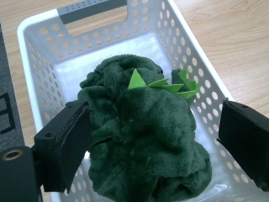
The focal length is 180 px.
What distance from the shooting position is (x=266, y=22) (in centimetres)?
28.5

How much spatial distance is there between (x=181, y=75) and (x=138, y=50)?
8.0 cm

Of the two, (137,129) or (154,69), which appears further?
(154,69)

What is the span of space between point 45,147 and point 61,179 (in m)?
0.01

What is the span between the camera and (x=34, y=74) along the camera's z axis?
18.3cm

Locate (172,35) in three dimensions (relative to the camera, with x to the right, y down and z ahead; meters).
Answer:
(0.047, -0.080, 0.222)

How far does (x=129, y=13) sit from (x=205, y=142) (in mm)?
187

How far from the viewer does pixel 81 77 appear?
25.4 cm

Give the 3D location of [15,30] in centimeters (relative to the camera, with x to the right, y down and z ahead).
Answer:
(-18.7, -11.1, 28.7)

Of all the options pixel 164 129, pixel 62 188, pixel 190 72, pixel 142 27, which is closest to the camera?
pixel 62 188

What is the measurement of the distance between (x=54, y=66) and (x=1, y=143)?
0.79 metres

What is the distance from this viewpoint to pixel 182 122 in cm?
14.7

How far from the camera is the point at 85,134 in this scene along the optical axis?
3.54 inches

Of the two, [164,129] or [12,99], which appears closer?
[164,129]

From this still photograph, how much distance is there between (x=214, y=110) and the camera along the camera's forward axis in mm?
191

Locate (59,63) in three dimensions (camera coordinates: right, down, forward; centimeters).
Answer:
(-10.7, -5.3, 26.0)

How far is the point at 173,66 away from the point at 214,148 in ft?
0.38

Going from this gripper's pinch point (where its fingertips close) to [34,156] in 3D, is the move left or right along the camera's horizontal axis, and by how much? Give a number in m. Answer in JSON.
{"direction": "left", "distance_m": 0.047}

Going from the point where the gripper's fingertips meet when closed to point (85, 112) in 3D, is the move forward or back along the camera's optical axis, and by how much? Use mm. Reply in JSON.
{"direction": "back", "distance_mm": 24}

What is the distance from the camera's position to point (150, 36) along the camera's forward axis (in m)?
0.27

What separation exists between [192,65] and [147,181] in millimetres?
130

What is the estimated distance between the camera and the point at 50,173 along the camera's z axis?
6.7 centimetres

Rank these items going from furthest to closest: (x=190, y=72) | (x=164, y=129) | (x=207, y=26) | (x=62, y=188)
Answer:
1. (x=207, y=26)
2. (x=190, y=72)
3. (x=164, y=129)
4. (x=62, y=188)

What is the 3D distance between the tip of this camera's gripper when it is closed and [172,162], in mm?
44

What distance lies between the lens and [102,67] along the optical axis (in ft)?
0.69

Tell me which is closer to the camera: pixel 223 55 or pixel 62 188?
pixel 62 188

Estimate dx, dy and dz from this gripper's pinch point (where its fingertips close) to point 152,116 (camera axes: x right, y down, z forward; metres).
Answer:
(0.004, 0.005, 0.033)
